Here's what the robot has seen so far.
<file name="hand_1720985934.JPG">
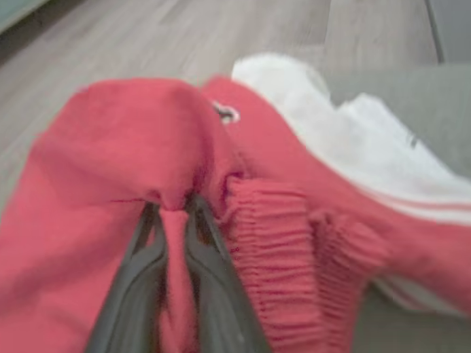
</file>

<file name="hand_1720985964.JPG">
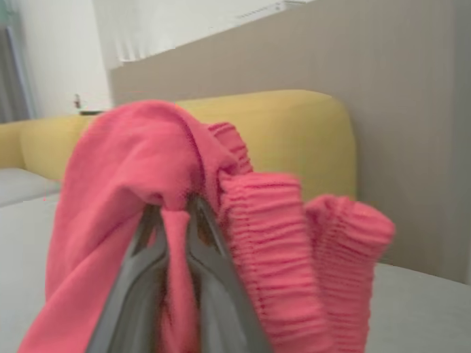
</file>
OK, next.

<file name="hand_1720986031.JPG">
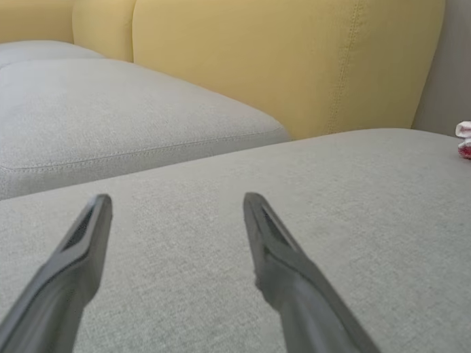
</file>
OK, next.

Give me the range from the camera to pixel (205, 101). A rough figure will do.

0.71 metres

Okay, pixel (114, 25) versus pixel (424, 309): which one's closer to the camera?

pixel (424, 309)

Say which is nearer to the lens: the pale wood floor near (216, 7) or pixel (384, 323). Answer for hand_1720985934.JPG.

pixel (384, 323)

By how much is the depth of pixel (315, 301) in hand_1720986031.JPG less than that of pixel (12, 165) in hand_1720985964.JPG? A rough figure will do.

2.16 metres

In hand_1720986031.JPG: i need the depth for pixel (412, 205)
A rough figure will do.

0.29 metres

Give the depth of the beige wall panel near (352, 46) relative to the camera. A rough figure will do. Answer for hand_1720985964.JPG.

0.85 metres

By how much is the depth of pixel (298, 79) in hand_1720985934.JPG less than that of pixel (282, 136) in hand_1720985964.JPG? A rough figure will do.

0.50 metres

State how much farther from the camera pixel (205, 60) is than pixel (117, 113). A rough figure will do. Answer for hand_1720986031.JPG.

0.42 metres

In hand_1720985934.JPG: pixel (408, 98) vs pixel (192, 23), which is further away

pixel (192, 23)

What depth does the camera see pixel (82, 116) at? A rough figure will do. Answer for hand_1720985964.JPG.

1.55 metres

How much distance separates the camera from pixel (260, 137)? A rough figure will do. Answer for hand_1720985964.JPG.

0.71 metres

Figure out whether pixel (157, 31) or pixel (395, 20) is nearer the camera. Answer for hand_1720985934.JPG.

pixel (395, 20)

